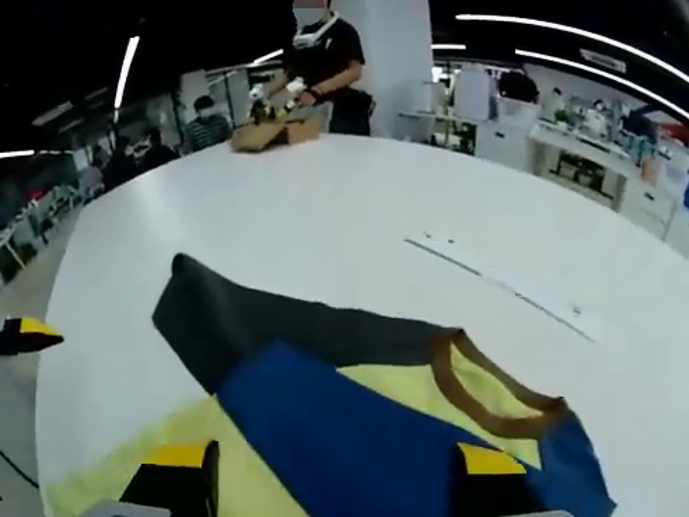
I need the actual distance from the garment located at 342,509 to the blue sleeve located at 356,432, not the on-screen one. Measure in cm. 5.8 cm.
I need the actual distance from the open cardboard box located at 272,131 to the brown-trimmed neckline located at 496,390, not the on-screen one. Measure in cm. 119.9 cm.
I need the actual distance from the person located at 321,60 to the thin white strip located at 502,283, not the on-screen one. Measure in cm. 145.9 cm.
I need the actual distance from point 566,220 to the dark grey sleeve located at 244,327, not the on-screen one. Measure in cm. 61.4 cm.
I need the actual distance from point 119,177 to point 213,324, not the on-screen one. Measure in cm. 340.5 cm.
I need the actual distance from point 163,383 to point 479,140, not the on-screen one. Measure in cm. 237.2 cm.
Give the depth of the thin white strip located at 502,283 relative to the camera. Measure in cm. 33.0 cm.
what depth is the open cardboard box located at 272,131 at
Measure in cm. 112.9 cm.
